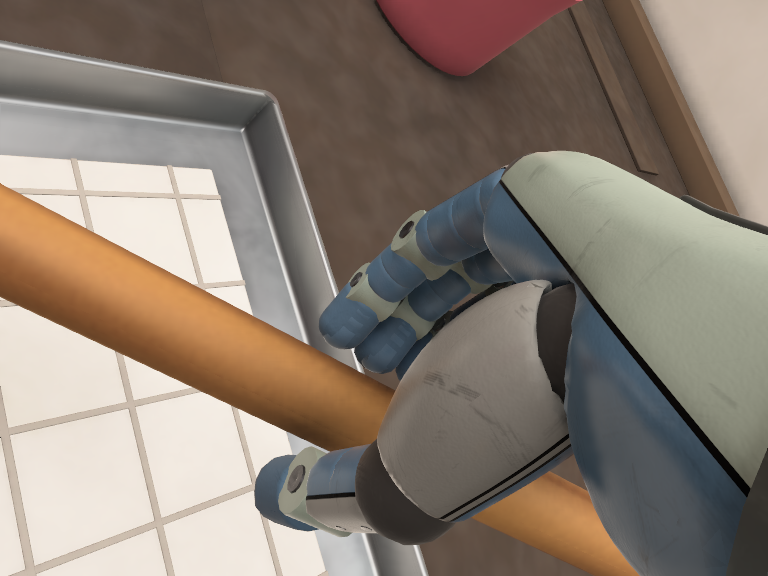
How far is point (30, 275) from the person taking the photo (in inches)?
4.74

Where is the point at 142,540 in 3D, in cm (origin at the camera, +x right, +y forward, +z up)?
(-13.4, 32.6, -14.1)

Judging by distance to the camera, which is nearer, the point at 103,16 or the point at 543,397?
the point at 543,397

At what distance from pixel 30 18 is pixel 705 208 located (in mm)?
476

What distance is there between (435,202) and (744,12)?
1159 millimetres

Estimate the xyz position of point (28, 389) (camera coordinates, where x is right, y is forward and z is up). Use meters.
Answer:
(-0.192, 0.316, -0.055)

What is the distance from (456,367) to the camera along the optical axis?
8.1 centimetres

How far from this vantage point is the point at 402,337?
166 mm

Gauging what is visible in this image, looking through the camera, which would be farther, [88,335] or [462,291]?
[462,291]

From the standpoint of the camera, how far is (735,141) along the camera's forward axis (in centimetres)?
137.5

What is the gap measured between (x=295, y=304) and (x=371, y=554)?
19.6 centimetres

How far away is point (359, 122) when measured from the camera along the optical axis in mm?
632

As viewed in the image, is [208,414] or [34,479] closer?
[34,479]

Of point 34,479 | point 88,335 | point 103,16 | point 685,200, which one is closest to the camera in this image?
point 685,200

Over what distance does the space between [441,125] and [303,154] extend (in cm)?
25.3

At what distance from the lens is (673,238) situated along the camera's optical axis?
0.069m

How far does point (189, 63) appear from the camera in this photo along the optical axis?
49.3 cm

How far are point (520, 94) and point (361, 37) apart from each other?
0.348m

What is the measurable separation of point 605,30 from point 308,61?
1078 mm

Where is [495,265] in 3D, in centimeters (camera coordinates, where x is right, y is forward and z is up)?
(2.8, 14.6, 0.6)

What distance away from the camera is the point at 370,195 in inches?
23.61

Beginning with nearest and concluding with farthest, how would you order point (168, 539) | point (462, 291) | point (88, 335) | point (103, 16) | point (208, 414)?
point (88, 335) → point (462, 291) → point (168, 539) → point (208, 414) → point (103, 16)

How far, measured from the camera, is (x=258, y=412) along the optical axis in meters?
0.139
